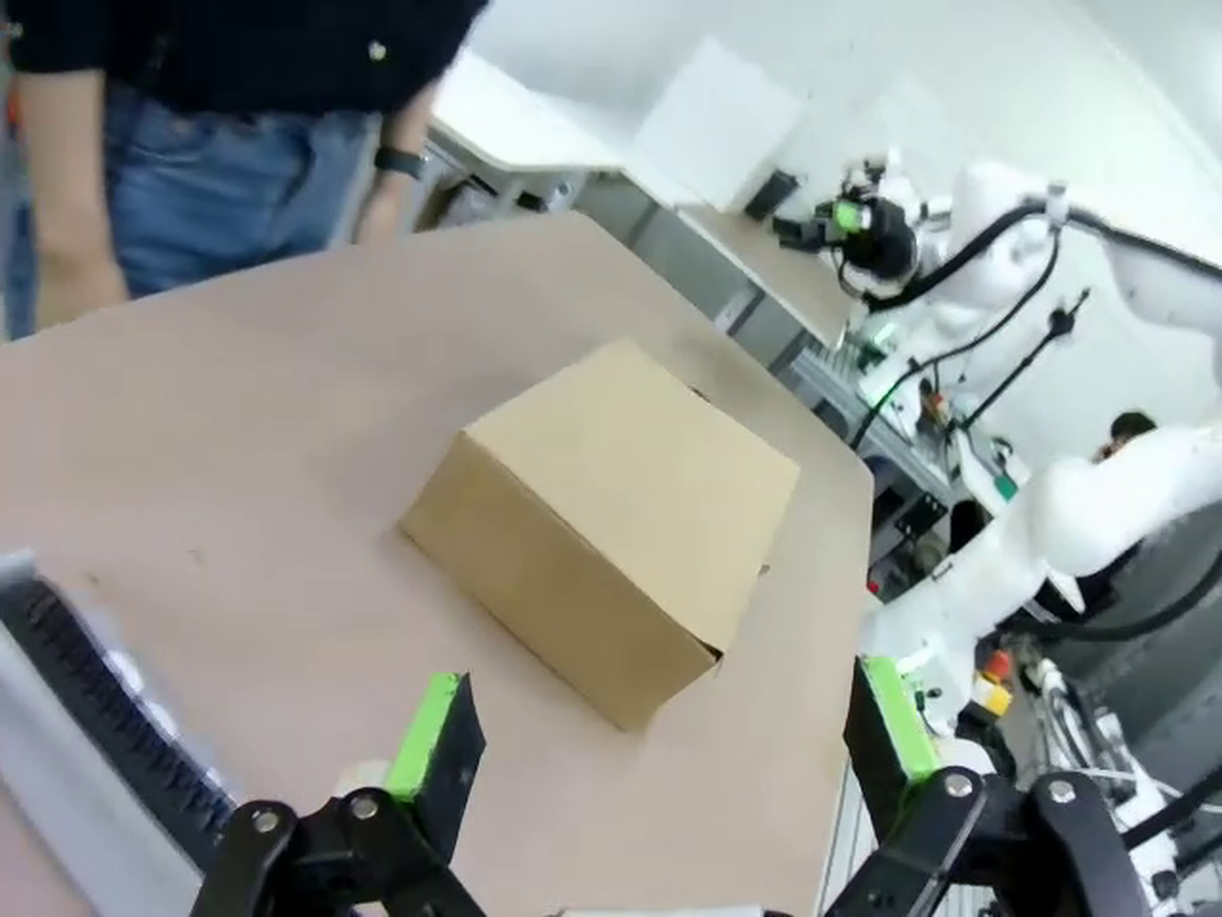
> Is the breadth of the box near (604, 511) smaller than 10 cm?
no
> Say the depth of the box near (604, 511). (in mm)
377 mm
